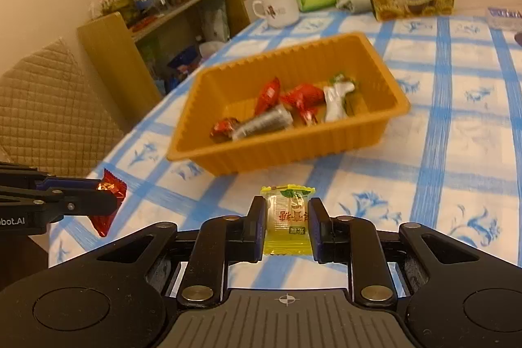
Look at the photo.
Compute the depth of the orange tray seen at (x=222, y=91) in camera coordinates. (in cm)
48.9 centimeters
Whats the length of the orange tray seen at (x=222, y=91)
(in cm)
27.3 centimeters
